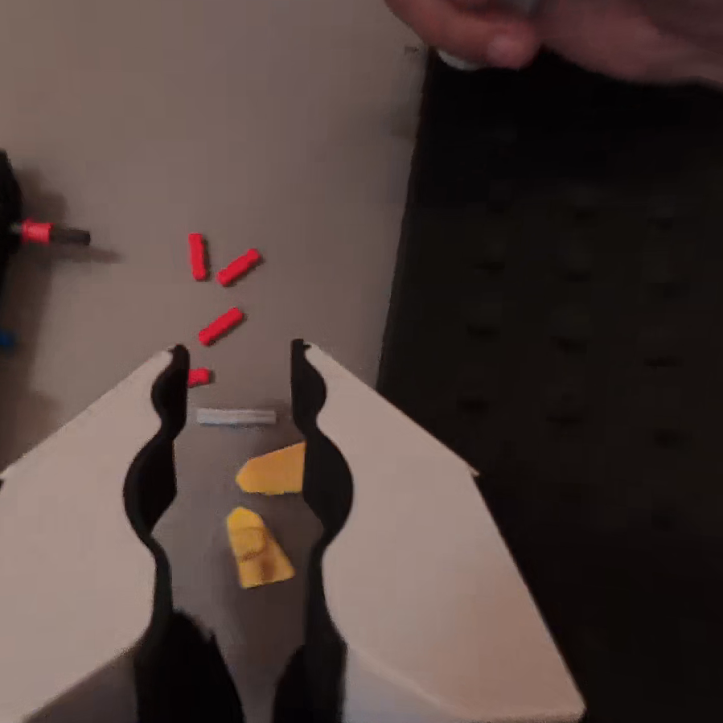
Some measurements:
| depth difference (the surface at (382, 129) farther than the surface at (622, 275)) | 1.3 in |
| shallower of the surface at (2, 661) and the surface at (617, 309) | the surface at (2, 661) |
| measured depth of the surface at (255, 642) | 6.6 in |
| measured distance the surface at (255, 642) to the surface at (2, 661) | 4.6 in |
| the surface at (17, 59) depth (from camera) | 8.6 in |
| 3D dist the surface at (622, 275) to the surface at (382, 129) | 3.7 in |
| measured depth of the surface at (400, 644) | 2.8 in |
